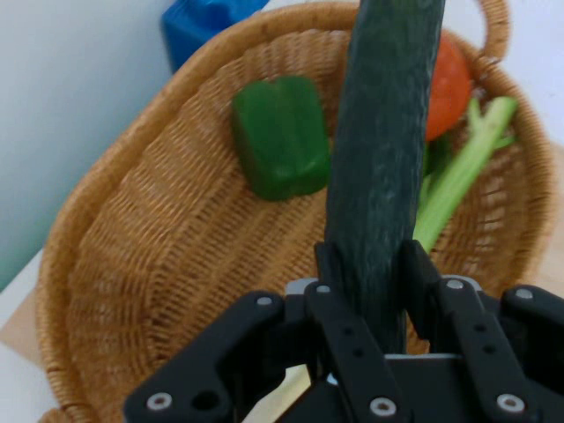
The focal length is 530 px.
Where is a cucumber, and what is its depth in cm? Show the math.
Location: (373, 194)
Opposite edges: (331, 166), (420, 176)
Size in the image = sqrt((420 - 331)^2 + (176 - 166)^2) = 90 px
Physical size: about 3.1 cm
Depth = focal length * physical size / size in the image = 530 * 3.1 / 90 = 18.3 cm
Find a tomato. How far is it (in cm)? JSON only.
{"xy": [451, 85], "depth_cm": 36.4}
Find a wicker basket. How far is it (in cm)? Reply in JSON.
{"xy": [161, 237], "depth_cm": 38.9}
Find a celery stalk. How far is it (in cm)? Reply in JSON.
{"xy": [453, 184], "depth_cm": 35.9}
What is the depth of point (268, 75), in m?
0.426
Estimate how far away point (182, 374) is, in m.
0.113
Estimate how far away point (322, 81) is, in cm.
44.3
